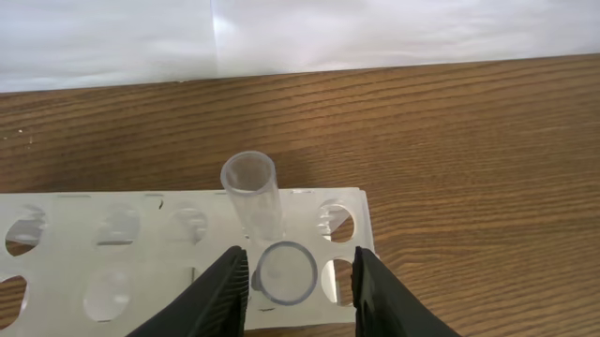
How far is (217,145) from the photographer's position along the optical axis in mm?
240

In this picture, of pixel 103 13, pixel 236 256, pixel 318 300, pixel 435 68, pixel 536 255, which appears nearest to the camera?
pixel 236 256

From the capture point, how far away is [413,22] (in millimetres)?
256

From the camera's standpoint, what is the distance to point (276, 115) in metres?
0.259

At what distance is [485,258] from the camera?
229mm

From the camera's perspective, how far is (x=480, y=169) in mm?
262

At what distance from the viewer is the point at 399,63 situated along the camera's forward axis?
29.7 centimetres

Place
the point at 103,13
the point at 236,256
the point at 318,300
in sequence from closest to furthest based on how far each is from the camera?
the point at 236,256 < the point at 318,300 < the point at 103,13

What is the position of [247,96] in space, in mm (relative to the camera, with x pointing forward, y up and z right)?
(264, 65, -45)

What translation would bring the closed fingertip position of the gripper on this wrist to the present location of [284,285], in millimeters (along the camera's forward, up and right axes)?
(20, -15, -6)

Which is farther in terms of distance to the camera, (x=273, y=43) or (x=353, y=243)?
(x=273, y=43)

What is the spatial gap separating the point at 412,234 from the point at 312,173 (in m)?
0.088

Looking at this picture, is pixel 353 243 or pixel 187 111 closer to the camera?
pixel 353 243

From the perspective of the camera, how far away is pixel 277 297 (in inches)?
4.51

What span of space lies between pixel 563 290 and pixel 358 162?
0.588 ft

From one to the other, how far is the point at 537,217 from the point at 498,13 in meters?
0.178

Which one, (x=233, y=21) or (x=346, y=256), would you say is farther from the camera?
(x=233, y=21)

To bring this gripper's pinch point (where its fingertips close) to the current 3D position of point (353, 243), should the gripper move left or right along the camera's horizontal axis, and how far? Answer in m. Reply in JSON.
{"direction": "right", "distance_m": 0.022}

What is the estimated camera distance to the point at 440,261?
0.224 meters

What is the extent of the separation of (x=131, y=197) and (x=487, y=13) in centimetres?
30.6

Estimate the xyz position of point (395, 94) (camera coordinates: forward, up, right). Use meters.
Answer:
(0.287, 0.073, 0.089)

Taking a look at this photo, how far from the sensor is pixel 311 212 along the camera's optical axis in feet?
0.435

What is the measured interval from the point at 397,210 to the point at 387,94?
4.47 inches

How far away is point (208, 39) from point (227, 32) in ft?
0.051

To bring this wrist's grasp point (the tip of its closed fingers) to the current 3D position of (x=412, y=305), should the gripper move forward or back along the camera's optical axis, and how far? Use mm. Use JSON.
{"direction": "back", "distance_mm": 32}

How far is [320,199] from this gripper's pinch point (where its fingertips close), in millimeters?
42

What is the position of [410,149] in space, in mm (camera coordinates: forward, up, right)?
(262, 19, 94)
